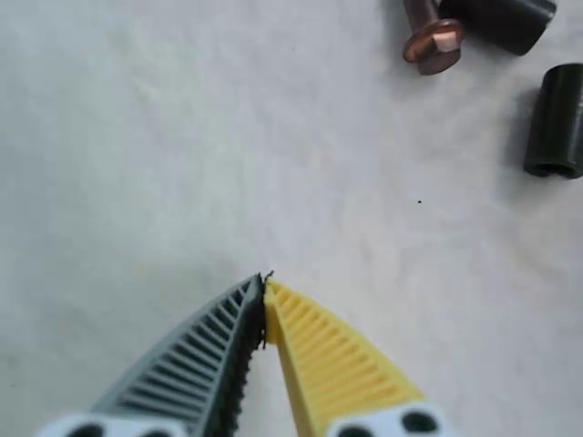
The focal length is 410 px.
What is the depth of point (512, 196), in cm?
14.1
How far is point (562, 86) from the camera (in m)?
0.133
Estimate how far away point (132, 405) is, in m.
0.083
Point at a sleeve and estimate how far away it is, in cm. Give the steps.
Position in the image: (556, 123)
Edges: (552, 68), (552, 174)
Span in the image = 174 − 68 = 106 px
True span ≈ 3.5 cm
Depth = focal length × true span ÷ span in the image = 410 × 3.5 ÷ 106 = 13.5 cm
